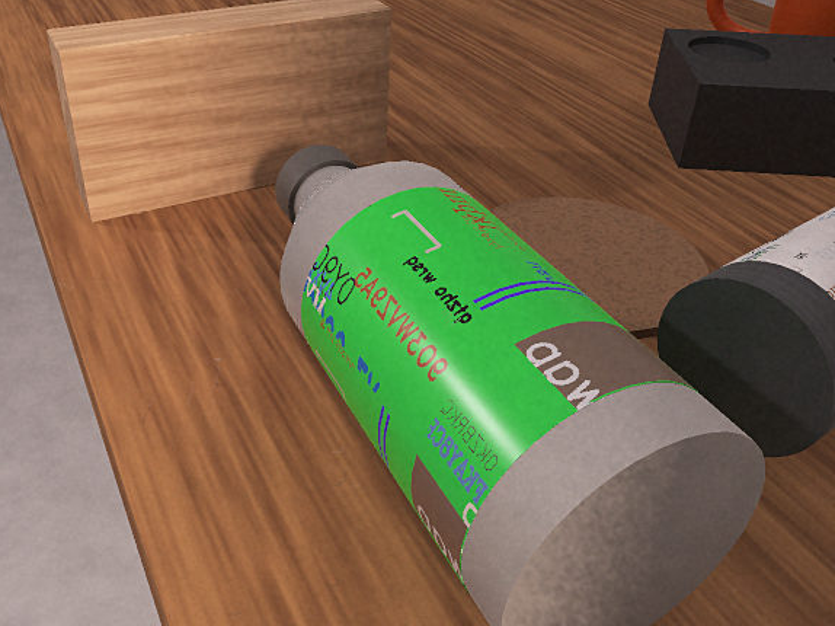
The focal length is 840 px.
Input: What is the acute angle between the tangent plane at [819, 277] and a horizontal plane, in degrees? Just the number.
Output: 10
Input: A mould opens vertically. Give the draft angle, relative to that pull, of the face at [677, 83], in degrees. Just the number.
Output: 0
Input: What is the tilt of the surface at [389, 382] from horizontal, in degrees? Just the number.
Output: 66
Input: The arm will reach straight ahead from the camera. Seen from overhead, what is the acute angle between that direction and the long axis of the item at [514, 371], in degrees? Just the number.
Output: 30
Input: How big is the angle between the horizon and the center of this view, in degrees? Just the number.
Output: 37
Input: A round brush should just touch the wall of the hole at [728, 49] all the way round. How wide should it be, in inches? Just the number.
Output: 1.5
